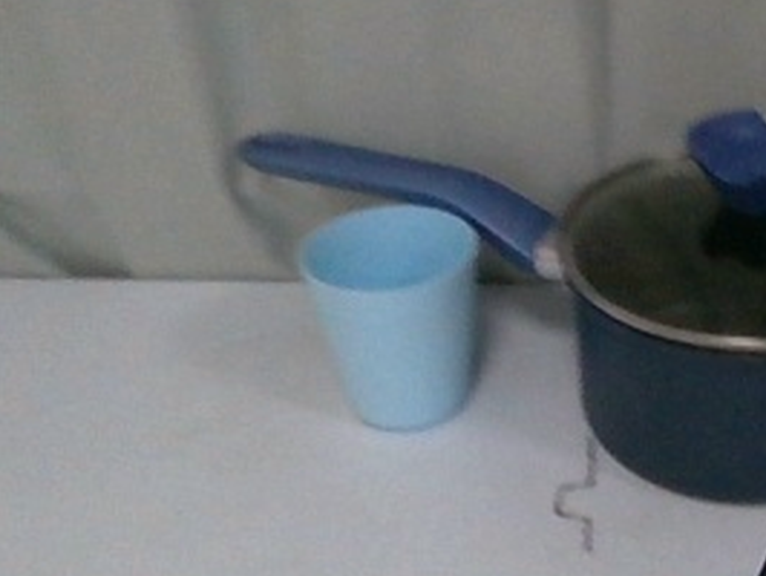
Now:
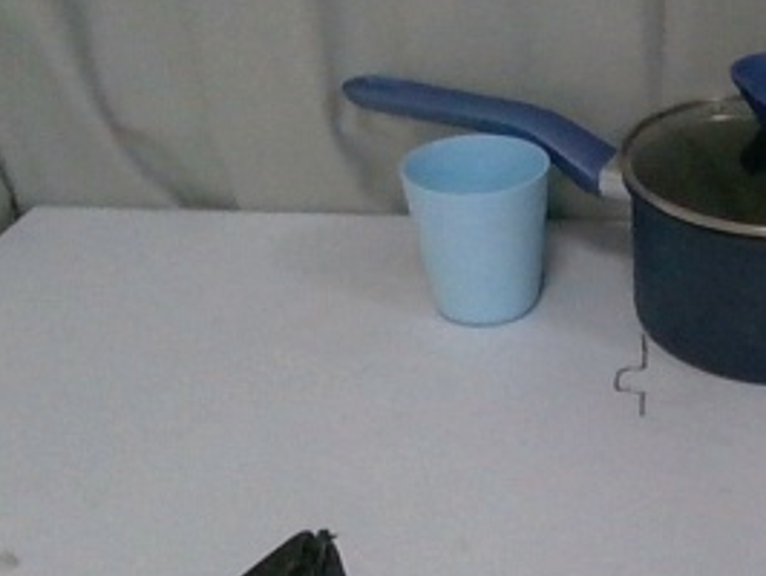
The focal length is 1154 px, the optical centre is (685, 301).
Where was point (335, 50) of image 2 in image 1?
[226, 104]
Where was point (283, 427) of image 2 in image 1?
[162, 575]
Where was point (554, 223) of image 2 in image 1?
[487, 295]
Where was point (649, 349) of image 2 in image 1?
[596, 458]
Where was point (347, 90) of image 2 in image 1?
[242, 151]
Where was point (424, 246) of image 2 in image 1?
[335, 345]
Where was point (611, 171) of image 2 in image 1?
[550, 249]
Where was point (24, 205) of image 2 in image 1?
out of view
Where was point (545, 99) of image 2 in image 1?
[474, 157]
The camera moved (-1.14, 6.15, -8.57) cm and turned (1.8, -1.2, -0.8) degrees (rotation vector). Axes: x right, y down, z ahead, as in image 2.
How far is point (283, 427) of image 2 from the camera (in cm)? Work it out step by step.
Same point in image 1: (162, 575)
Lens distortion: small
With the camera's turn undone = (162, 575) rotated by (-1.8, 1.2, 0.8) degrees = (183, 604)
Disparity in y = 604 − 427 = 177 px
Pixels from centre = 604 − 301 = 303 px
Depth = (focal length × move down − pixels from centre × move ahead) ÷ disparity = (1154 × 6.15 − 303 × (-8.57)) ÷ 177 = (7097.1 − (-2596.71)) ÷ 177 = 9693.81 ÷ 177 = 54.8 cm
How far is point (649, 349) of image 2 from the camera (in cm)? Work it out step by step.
Same point in image 1: (596, 458)
Lens distortion: small
With the camera's turn undone = (596, 458) rotated by (-1.8, 1.2, 0.8) degrees = (617, 494)
Disparity in y = 494 − 349 = 145 px
Pixels from centre = 494 − 301 = 193 px
Depth = (focal length × move down − pixels from centre × move ahead) ÷ disparity = (1154 × 6.15 − 193 × (-8.57)) ÷ 145 = (7097.1 − (-1654.01)) ÷ 145 = 8751.11 ÷ 145 = 60.4 cm
